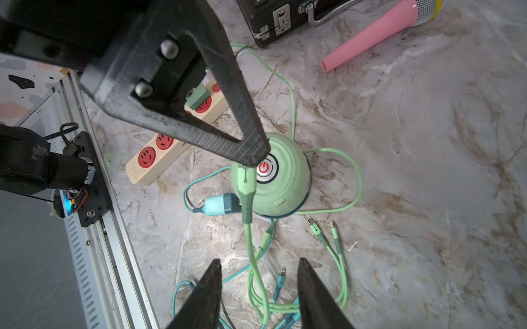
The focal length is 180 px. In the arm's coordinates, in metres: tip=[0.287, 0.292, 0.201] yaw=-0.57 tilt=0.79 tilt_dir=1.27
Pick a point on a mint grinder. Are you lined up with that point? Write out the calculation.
Mint grinder: pixel (274, 181)
Spot straight below the gripper: (294, 240)
Offset right in the picture ≈ -0.005 m
Offset up in the picture ≈ 0.055 m
Picture right, in the arm's axes = (cos(yaw), sin(yaw)) = (cos(-0.57), sin(-0.57)) = (0.842, -0.540)
Picture up, in the arm's axes = (-sin(yaw), cos(yaw)) = (0.540, 0.842)
Move = offset right × picture right + offset up × picture up = -0.005 × (0.842, -0.540) + 0.055 × (0.540, 0.842) = (0.025, 0.049) m
New position = tip + move = (0.287, 0.292) + (0.025, 0.049) = (0.312, 0.341) m
Length of the move = √(0.025² + 0.049²) = 0.055 m
Lined up (within 0.02 m)? 0.055 ≥ 0.02, so no
